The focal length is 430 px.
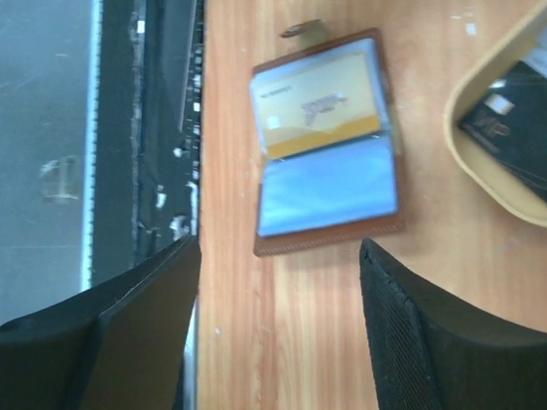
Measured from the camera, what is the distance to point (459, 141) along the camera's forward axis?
0.27 meters

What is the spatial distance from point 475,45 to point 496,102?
4.6 centimetres

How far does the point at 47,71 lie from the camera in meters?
0.45

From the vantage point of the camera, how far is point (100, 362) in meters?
0.08

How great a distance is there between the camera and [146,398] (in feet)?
0.33

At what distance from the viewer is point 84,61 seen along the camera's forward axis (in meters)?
0.42

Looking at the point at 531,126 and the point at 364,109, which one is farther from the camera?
the point at 364,109

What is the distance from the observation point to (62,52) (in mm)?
438

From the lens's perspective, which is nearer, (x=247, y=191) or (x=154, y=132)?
(x=247, y=191)

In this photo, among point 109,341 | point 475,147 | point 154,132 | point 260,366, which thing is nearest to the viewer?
point 109,341

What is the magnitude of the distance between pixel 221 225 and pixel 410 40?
199 mm

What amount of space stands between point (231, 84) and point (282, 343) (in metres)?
0.21

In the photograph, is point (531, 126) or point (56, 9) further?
point (56, 9)

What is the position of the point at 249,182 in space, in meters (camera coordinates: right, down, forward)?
(-0.018, -0.018, 0.340)

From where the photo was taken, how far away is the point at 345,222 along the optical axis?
261mm

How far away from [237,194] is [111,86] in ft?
0.57

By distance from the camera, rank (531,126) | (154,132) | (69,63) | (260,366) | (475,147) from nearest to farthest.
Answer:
(531,126), (475,147), (260,366), (154,132), (69,63)

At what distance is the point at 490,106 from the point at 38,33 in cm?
45.1

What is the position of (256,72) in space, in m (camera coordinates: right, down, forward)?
(-0.013, -0.103, 0.332)

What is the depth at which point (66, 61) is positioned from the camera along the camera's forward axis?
435mm

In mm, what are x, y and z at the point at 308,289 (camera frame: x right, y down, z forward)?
(26, 62, 315)

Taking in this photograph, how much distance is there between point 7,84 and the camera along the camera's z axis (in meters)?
0.47
